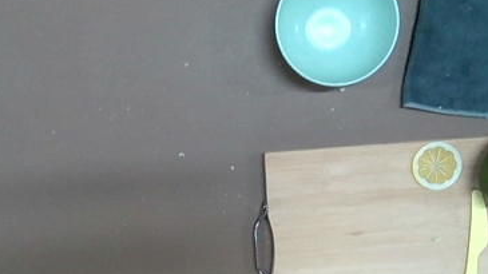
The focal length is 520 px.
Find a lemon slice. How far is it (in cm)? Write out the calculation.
Pixel: (436, 166)
Opposite edges: (412, 165), (461, 165)
Span in the image = 461 - 412 = 49 px
Real span ≈ 5.9 cm
Depth = focal length × real span / span in the image = 520 × 5.9 / 49 = 62.6 cm
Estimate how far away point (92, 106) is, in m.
0.626
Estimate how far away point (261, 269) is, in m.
0.649
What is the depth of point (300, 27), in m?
0.592
